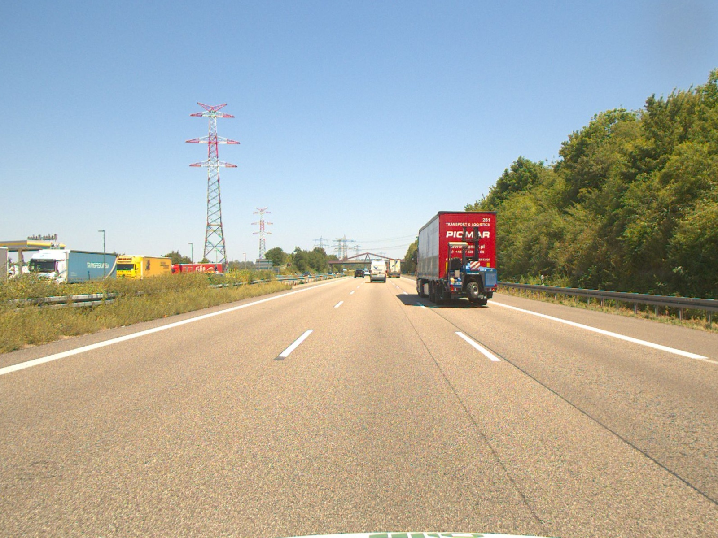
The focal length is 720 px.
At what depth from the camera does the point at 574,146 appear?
5826 cm

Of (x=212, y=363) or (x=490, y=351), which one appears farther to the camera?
(x=490, y=351)

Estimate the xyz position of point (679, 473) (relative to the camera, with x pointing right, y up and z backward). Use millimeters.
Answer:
(2438, -1485, -5427)

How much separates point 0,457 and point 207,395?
302 centimetres

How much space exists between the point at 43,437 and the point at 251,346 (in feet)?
26.2

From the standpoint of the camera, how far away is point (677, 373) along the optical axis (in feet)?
35.7

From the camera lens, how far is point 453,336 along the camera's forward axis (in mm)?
17049

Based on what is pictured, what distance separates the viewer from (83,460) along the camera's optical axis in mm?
5901

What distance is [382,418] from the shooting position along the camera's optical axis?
7.52 m

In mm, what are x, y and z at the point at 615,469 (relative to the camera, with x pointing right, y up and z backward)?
(1998, -1491, -5578)

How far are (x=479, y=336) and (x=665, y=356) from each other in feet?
15.5

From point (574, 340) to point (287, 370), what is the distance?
7594 millimetres

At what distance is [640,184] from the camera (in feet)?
119

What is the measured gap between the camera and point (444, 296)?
106 ft

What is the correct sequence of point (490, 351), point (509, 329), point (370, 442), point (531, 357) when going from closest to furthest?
point (370, 442), point (531, 357), point (490, 351), point (509, 329)

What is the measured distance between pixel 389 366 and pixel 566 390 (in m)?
3.19

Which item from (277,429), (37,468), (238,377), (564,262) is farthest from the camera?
(564,262)

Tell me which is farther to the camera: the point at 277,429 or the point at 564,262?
the point at 564,262

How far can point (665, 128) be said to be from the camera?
119 feet

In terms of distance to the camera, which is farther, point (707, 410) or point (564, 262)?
point (564, 262)

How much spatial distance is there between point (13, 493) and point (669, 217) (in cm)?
3115

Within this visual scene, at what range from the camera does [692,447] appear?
20.6ft

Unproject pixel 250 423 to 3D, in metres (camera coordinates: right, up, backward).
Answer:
(-1.07, -1.46, -7.25)
